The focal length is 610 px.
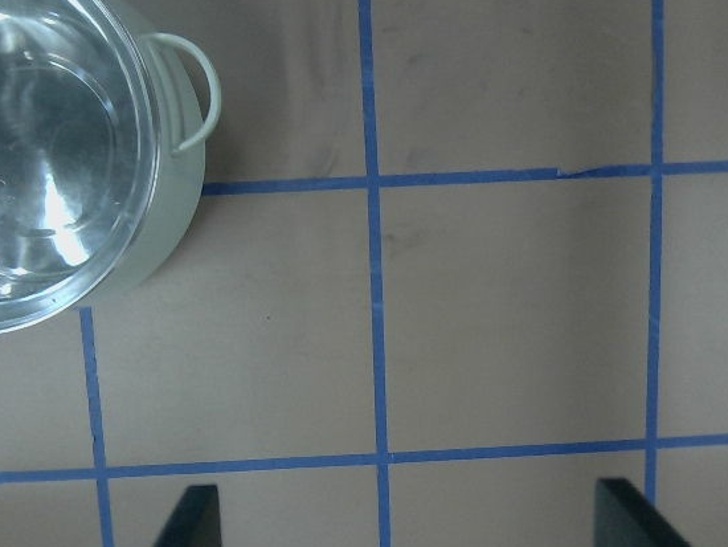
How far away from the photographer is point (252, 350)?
1.713 feet

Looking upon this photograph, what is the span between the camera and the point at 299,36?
1.593 feet

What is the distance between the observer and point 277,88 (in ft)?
1.610

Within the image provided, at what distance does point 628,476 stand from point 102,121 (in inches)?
20.84

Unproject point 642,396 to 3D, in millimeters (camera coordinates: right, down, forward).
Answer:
(245, 108, 540)

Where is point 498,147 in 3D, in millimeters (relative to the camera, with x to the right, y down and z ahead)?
(111, -104, 504)

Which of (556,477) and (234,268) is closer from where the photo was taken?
(234,268)

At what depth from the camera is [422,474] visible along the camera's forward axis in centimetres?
54.3

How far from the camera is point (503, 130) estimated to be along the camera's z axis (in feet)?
1.647

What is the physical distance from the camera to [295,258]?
1.679ft

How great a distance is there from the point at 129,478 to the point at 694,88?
1.912ft

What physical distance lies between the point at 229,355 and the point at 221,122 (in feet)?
0.638

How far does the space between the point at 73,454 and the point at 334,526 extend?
0.774ft

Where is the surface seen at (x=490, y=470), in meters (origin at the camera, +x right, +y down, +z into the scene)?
(0.112, 0.175, 0.545)

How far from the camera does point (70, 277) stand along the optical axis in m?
0.374

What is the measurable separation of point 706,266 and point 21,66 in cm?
56.5

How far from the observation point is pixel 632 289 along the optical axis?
0.525 m

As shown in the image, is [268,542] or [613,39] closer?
[613,39]

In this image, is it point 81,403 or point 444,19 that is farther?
point 81,403

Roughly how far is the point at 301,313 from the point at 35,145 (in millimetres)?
239

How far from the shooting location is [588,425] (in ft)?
1.778
